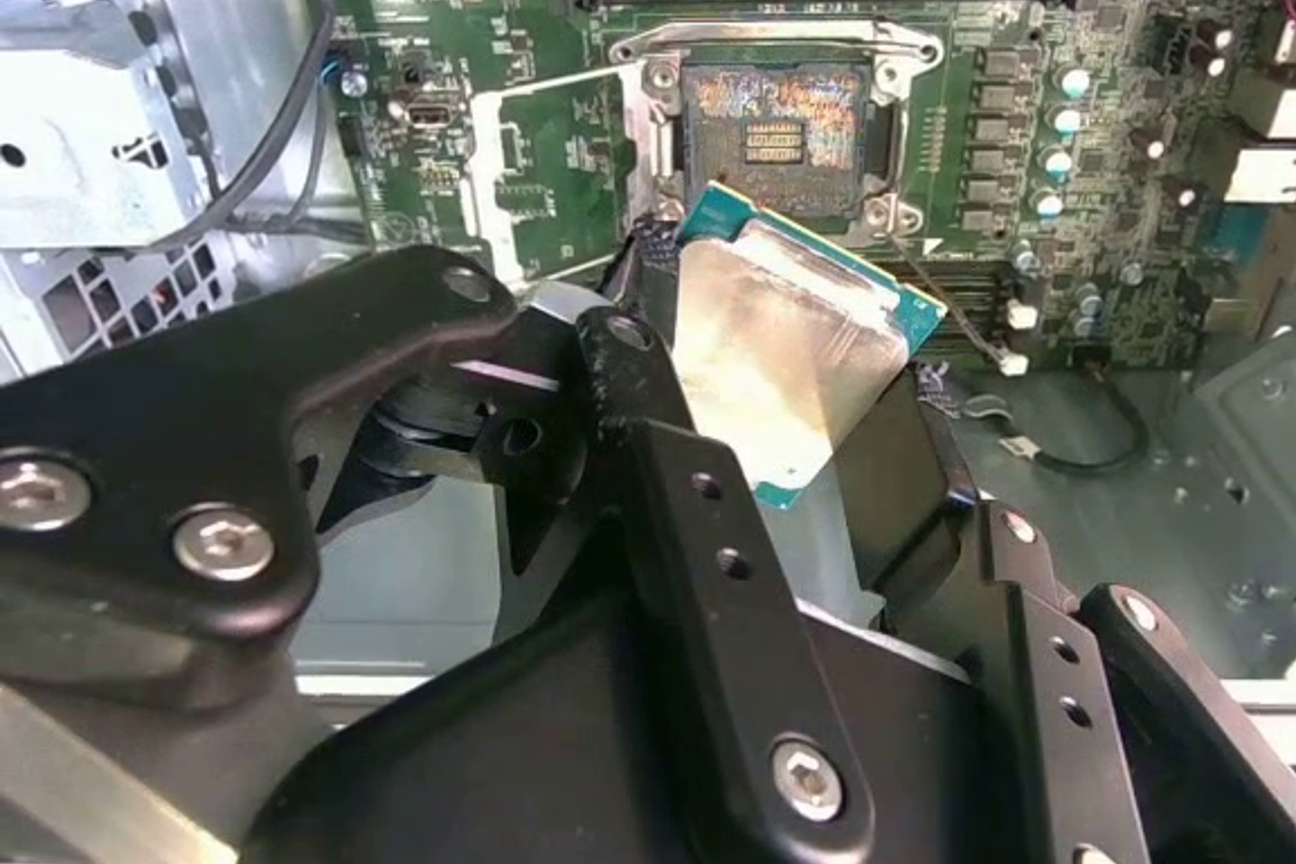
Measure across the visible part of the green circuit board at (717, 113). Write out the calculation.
True size ~ 28.4 cm
Endpoints: (343, 113), (1225, 113)
Size in the image = 1225 - 343 = 882 px
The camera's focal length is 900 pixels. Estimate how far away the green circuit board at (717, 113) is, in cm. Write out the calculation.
Distance = focal length * true size / size in the image = 900 * 28.4 / 882 = 29.0 cm
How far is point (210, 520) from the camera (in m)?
0.062
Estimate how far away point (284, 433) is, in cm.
7.3
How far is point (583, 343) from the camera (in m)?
0.109
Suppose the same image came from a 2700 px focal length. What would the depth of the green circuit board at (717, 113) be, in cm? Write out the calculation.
Distance = focal length * true size / size in the image = 2700 * 28.4 / 882 = 86.9 cm
